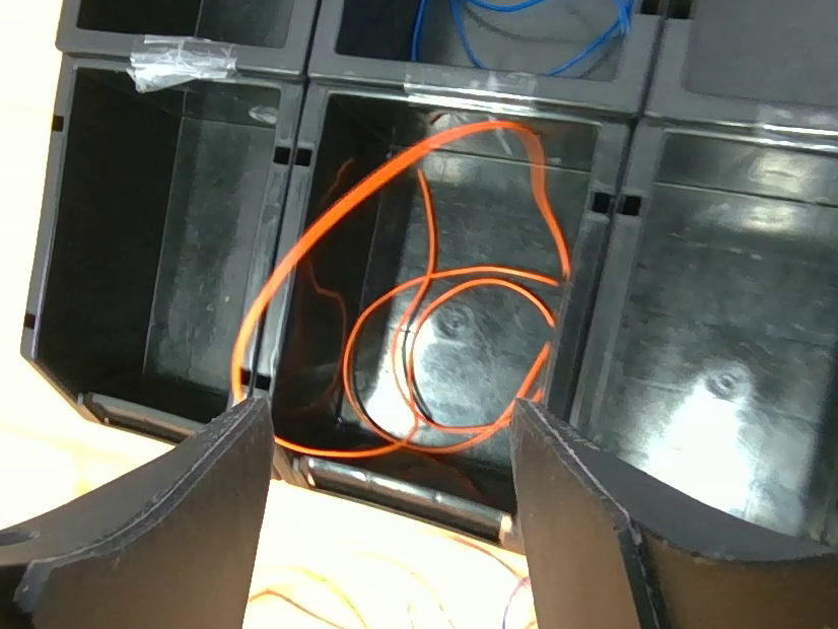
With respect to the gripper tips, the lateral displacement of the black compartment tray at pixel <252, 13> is 0.07 meters to the left.
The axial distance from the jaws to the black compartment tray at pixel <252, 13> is 0.27 meters.
